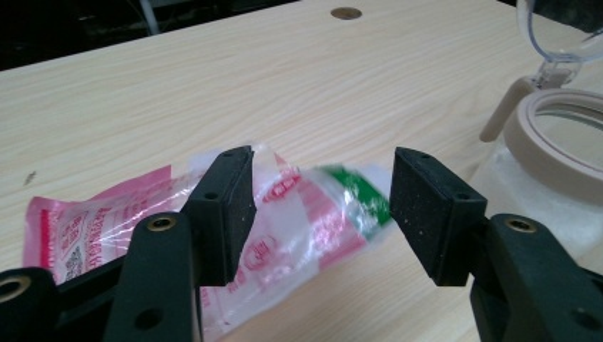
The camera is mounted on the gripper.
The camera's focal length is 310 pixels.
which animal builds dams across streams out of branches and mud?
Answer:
Beavers build dams out of branches and mud.
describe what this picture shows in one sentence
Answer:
A black two-finger gripper is over a pale wood-grain table with a crumpled pink and clear plastic packet and an open-lidded jar on it.
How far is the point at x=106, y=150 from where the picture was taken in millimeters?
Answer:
286 millimetres
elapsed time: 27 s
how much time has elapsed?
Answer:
27 s
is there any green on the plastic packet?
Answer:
Yes, one end of the packet has a green patch.
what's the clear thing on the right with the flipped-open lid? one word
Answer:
Jar
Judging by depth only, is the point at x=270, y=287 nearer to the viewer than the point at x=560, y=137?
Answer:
Yes
